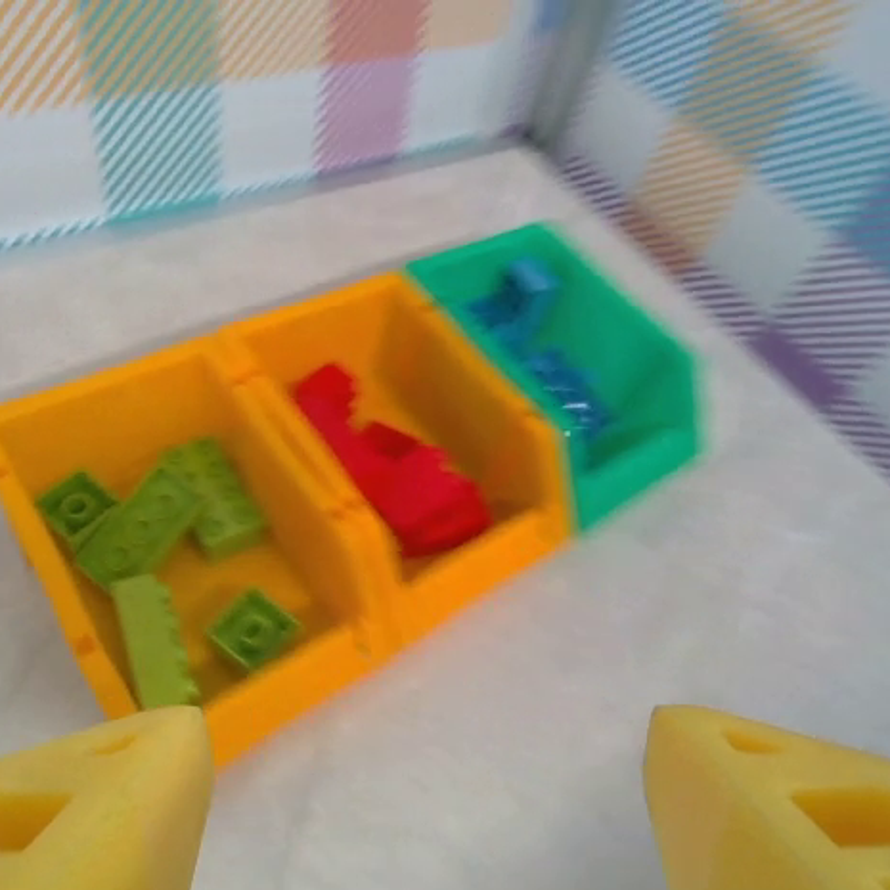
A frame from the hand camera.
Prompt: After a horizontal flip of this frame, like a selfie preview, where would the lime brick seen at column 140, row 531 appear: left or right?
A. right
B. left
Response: A. right

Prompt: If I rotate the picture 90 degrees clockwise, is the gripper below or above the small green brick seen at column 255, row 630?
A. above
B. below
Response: B. below

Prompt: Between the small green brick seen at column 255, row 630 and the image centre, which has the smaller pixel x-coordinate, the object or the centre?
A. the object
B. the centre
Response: A. the object

